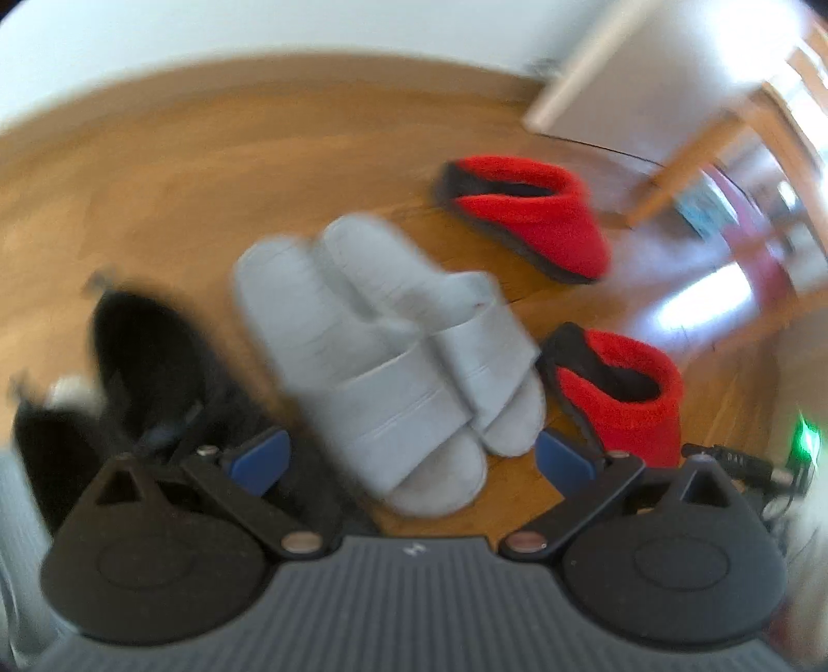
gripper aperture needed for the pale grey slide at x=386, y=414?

Best guess: 9.7cm.

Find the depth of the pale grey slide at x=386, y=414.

It's roughly 23.5cm from the lens.

